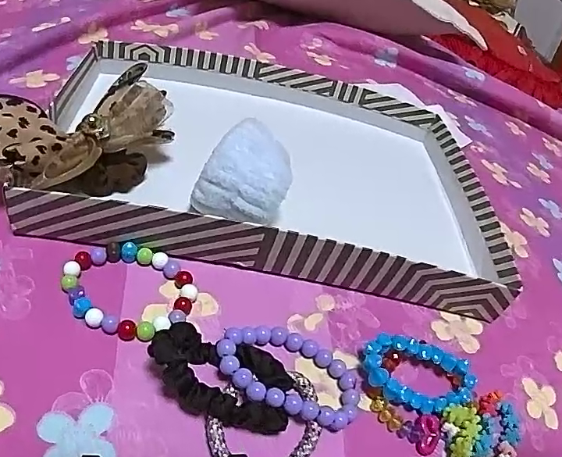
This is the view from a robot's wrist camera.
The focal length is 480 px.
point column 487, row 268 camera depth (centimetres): 34.1
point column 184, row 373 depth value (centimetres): 19.8
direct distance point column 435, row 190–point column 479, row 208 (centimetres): 5.7
